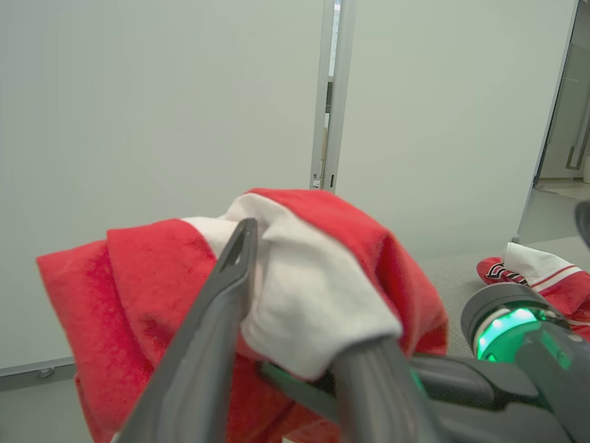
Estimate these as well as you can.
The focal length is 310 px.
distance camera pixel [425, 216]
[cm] It's 105.7 cm away.
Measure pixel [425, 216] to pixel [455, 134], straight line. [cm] Just about 27.6 cm.
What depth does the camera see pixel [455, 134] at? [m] Depth: 0.999 m.
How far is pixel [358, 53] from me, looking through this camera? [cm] Around 76.9 cm.
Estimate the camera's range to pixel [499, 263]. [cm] Roughly 52.6 cm.
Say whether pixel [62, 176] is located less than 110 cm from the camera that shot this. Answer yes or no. yes
